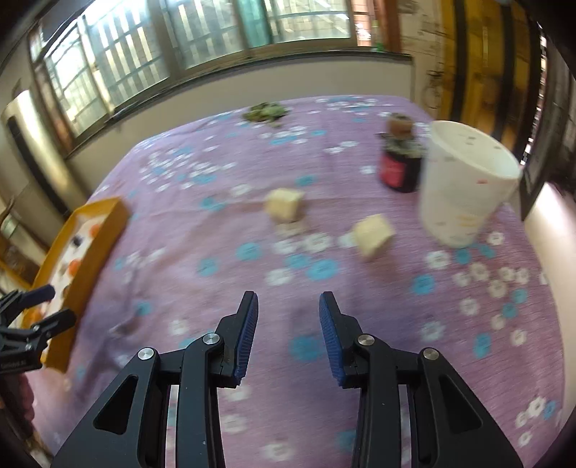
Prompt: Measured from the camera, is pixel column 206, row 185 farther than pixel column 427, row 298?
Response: yes

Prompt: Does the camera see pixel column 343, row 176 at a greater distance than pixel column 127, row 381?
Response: yes

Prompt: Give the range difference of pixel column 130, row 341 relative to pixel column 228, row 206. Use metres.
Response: -0.099 m

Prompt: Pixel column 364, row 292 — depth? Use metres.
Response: 0.179 m

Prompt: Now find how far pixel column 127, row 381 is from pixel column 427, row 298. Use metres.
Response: 0.210 m

